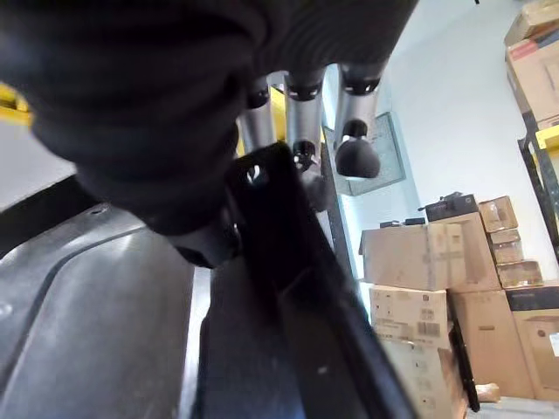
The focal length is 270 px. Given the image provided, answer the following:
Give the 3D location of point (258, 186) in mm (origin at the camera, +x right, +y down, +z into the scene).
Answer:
(-3, -15, 113)

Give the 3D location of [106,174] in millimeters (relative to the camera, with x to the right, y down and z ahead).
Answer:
(-36, -11, 62)

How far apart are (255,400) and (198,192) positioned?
0.259 ft

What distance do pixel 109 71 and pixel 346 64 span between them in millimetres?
74

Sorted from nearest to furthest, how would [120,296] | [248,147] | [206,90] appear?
[206,90], [248,147], [120,296]

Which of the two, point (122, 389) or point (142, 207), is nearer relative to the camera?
point (142, 207)

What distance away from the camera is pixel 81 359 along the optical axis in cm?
17.7

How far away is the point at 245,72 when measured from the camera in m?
0.066

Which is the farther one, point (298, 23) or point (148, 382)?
point (148, 382)

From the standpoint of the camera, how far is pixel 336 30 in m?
0.075

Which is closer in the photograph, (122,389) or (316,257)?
(316,257)

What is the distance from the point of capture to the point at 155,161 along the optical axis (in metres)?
0.060

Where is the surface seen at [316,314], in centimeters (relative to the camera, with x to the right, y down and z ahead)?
(1.6, 2.9, 8.6)

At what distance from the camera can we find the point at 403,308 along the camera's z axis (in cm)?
117.7

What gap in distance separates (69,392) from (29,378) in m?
0.041

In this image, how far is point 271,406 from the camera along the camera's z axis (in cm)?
9.6

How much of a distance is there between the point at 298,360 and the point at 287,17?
9.4 cm

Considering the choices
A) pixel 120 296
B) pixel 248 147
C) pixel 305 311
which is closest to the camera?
pixel 305 311

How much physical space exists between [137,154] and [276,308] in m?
0.068

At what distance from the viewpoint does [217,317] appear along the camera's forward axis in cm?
12.5

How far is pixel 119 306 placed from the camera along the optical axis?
0.625 feet

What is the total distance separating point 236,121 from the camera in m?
0.071

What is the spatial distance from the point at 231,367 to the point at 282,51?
11.3 centimetres
